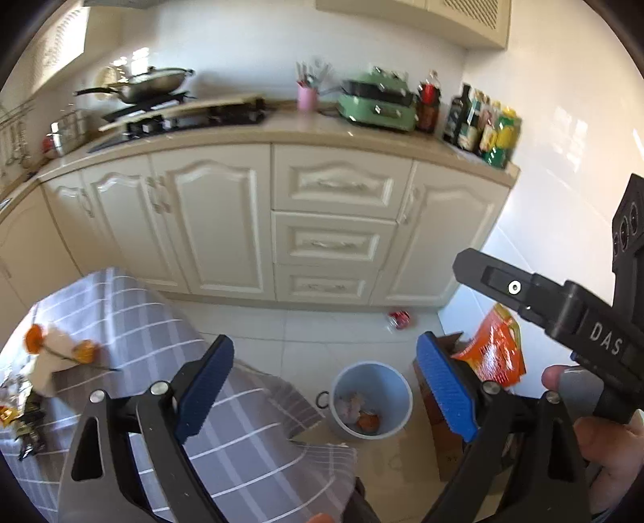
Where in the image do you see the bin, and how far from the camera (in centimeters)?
[397,380], 69.3 centimeters

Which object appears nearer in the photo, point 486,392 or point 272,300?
point 486,392

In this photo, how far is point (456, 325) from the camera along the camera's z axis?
102.6 centimetres

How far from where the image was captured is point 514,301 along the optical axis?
8.3cm

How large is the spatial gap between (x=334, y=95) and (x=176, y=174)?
77.7cm

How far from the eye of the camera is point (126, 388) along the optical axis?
170mm

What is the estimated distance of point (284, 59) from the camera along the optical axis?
0.816 m

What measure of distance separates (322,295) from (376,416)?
1.775ft

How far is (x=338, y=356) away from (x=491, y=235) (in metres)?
0.804

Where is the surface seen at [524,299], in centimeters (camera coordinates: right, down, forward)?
(8.4, 1.3, 7.8)

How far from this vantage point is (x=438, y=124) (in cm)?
84.7

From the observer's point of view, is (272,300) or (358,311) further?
(358,311)

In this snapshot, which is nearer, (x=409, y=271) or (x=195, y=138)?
(x=195, y=138)

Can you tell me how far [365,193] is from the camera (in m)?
0.721

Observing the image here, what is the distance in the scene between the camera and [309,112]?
34.44 inches

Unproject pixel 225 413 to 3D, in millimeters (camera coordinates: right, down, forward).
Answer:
(-87, 127, 179)

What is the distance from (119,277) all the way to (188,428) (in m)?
0.337

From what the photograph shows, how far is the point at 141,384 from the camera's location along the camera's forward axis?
178mm
